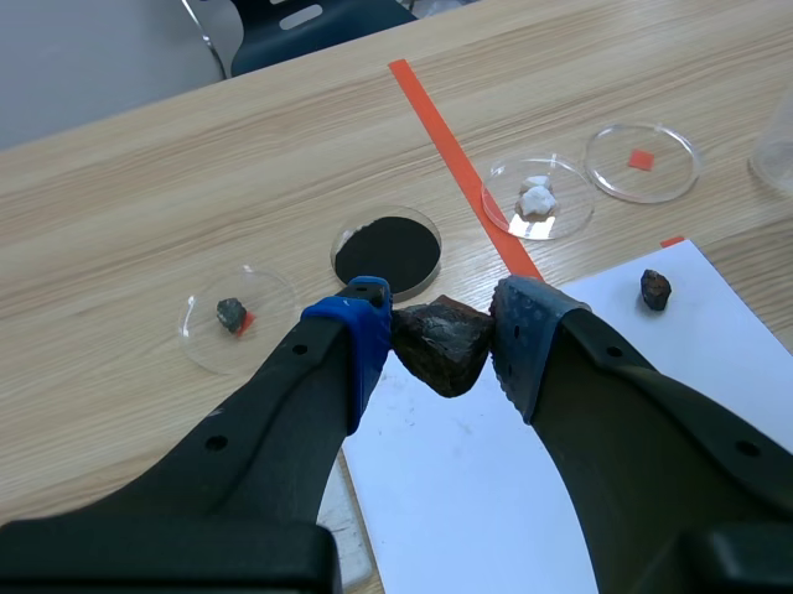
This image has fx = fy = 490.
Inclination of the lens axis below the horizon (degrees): 58
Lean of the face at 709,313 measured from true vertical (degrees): 90
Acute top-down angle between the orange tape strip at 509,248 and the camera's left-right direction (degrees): 71
